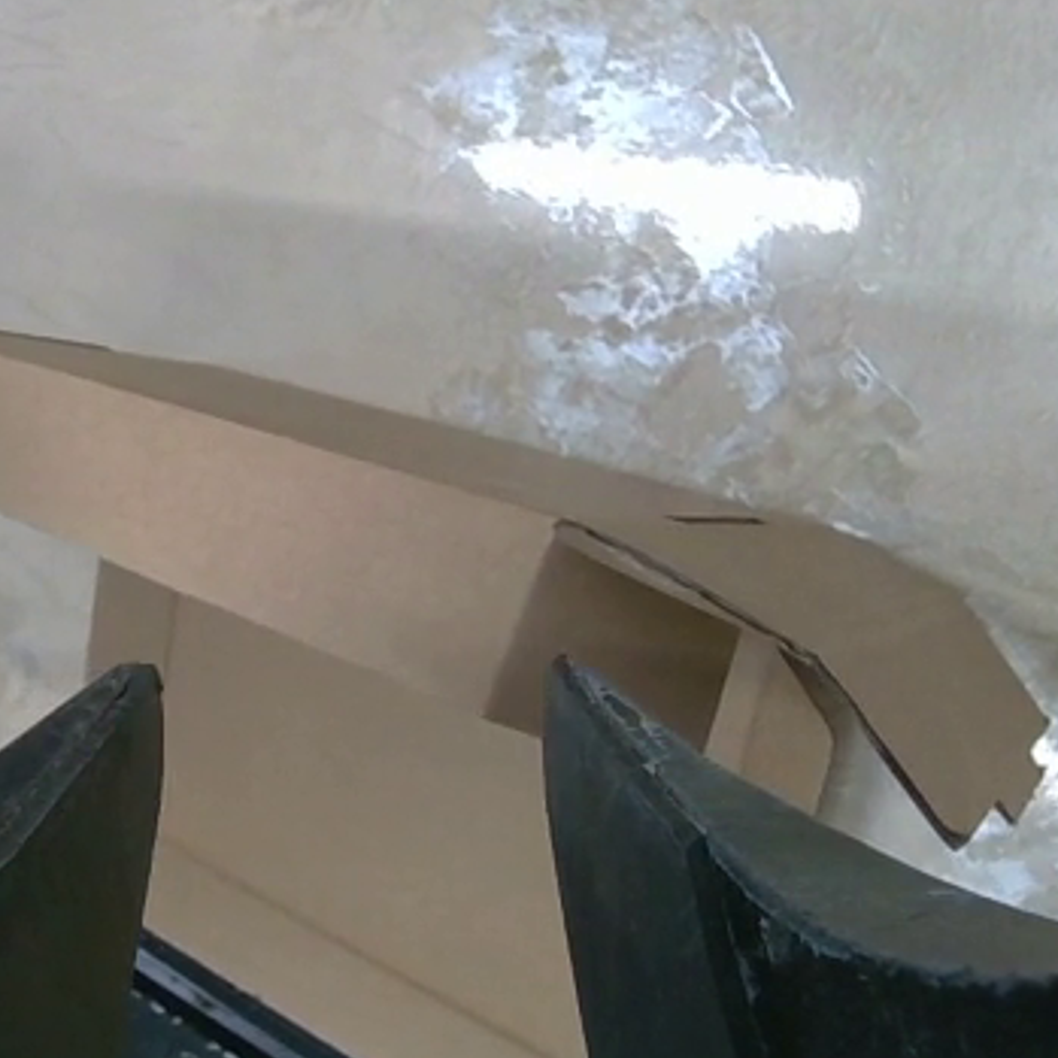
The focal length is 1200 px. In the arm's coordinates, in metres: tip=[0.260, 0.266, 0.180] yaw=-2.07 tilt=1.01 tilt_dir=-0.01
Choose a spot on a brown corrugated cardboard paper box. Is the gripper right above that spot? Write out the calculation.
Brown corrugated cardboard paper box: at (350, 583)
Where the gripper would land: (464, 659)
Gap right in the image ~ -0.020 m
Gap up in the image ~ 0.011 m
Image right, in the arm's axes = (cos(yaw), sin(yaw)) = (cos(-2.07), sin(-2.07)) = (-0.479, -0.878)
Image up, in the arm's axes = (-sin(yaw), cos(yaw)) = (0.878, -0.479)
Move = gap right * image right + gap up * image up = -0.020 * (-0.479, -0.878) + 0.011 * (0.878, -0.479) = (0.019, 0.012) m
Goal = tip + move = (0.260, 0.266) + (0.019, 0.012) = (0.279, 0.278) m
Distance to move = sqrt(0.019**2 + 0.012**2) = 0.022 m
Lined up (within 0.02 m)? 0.022 >= 0.02, so no
